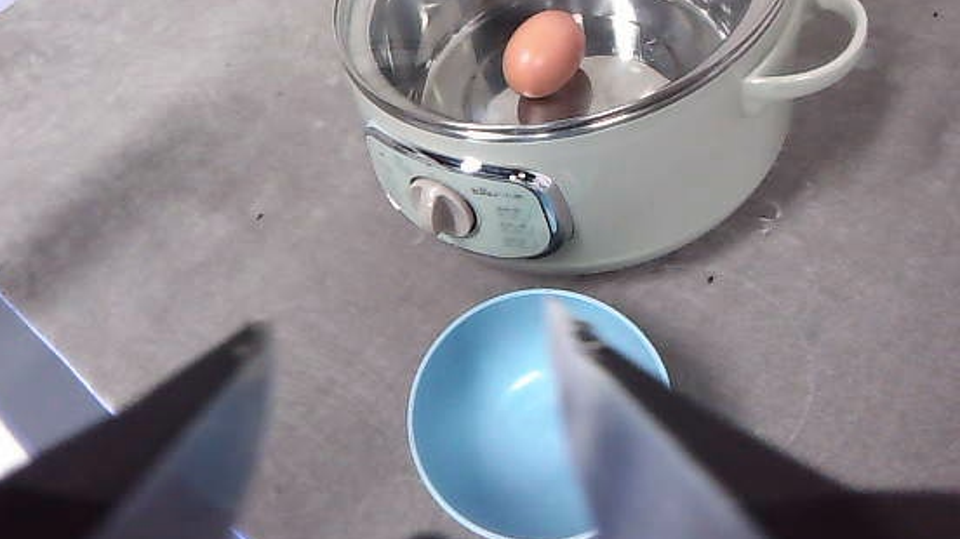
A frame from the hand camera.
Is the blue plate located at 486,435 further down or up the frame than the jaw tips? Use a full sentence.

In the frame, the blue plate located at 486,435 appears further down.

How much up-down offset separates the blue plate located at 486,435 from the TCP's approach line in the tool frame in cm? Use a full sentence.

According to the wrist camera, the blue plate located at 486,435 sits relative to the claw's center line at 18.9 cm down.

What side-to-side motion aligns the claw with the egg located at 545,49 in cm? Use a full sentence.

The lateral shift required before the jaws line up with the egg located at 545,49 is 7.4 cm to the right.

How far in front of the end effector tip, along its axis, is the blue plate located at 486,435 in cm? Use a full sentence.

Depth-wise, along the approach, the blue plate located at 486,435 lies in front of the fingers by 20.8 cm.

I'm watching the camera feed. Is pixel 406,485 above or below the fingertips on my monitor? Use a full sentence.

In the photo, pixel 406,485 is below the fingertips.

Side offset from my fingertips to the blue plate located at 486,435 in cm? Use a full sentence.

Laterally, the blue plate located at 486,435 lies away from the gripper tips by 3.5 cm to the right.

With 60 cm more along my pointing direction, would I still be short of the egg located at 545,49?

No.

